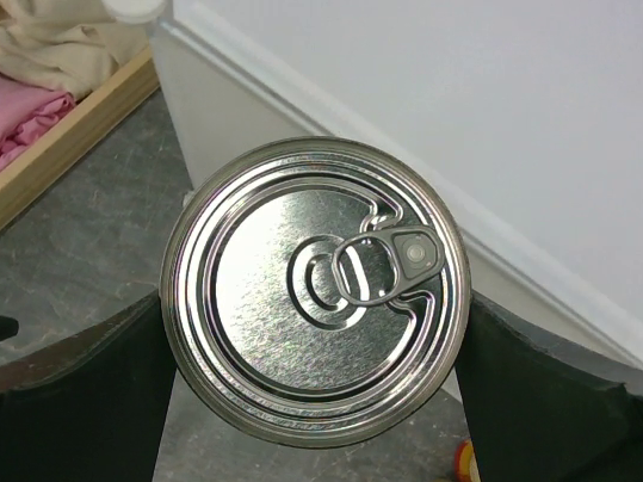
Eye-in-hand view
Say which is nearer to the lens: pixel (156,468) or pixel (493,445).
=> Pixel (493,445)
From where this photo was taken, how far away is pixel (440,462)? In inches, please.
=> Around 19.5 inches
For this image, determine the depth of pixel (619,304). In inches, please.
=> Around 9.5 inches
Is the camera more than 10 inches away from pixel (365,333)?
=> No
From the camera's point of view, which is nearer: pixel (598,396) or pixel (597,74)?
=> Pixel (598,396)
